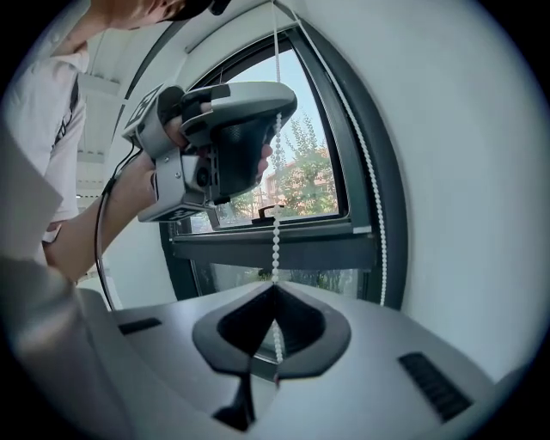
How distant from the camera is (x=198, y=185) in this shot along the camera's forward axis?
4.49 inches

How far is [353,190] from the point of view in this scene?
205 mm

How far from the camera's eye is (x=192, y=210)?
0.398 ft

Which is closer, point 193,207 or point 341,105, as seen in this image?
point 193,207

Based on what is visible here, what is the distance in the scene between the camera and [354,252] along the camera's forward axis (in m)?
0.22

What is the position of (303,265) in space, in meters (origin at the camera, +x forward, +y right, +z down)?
(0.266, 0.061, 0.101)

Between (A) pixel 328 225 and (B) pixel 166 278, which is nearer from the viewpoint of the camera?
(A) pixel 328 225

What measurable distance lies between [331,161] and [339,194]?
4.52 inches

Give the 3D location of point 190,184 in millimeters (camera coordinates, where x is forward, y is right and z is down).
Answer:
(108, -80, -32)

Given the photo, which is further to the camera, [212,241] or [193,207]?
[212,241]

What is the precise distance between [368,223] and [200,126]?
0.894 feet

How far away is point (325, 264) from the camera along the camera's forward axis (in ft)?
0.81

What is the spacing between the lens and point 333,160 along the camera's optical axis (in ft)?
1.27

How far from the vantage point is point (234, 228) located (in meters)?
0.66

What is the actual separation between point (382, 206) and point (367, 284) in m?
0.22

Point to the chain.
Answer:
(275, 232)

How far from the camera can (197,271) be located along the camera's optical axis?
577mm

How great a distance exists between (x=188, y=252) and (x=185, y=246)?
0.095 ft
